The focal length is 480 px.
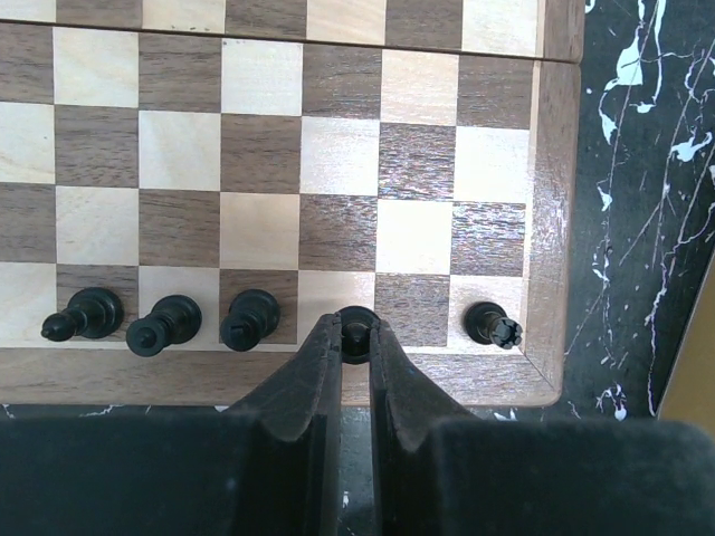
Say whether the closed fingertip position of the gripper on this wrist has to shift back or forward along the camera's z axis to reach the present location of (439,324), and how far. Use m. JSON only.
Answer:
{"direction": "forward", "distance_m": 0.048}

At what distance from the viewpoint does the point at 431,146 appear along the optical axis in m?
0.192

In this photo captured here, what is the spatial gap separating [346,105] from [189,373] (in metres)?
0.122

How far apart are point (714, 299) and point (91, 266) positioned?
0.892 ft

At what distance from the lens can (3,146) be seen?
0.590ft

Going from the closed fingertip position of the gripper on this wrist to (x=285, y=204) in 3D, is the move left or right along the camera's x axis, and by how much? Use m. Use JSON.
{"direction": "left", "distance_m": 0.028}

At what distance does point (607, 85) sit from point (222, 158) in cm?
17.8

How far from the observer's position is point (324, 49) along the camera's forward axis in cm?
18.7

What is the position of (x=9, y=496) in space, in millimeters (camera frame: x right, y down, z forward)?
(-22, 14, 30)

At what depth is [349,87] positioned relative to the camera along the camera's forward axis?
0.618ft

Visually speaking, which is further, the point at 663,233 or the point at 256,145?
the point at 663,233

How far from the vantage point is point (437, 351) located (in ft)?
0.650

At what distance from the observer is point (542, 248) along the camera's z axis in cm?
19.9

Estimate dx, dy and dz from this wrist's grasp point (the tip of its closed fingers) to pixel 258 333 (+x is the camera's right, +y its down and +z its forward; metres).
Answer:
(-0.032, 0.002, 0.008)

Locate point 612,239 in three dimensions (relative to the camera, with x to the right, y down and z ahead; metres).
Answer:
(0.122, -0.014, 0.228)

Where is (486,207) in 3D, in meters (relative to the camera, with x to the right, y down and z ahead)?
(0.052, -0.025, 0.196)

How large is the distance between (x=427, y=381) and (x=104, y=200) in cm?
15.0

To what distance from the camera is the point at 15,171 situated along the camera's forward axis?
0.181 m

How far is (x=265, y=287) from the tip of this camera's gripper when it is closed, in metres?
0.056

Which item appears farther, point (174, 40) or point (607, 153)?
point (607, 153)

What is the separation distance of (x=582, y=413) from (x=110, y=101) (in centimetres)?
24.8

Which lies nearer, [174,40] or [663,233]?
[174,40]

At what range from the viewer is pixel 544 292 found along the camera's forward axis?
20.0 cm

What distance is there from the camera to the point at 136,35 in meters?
0.181
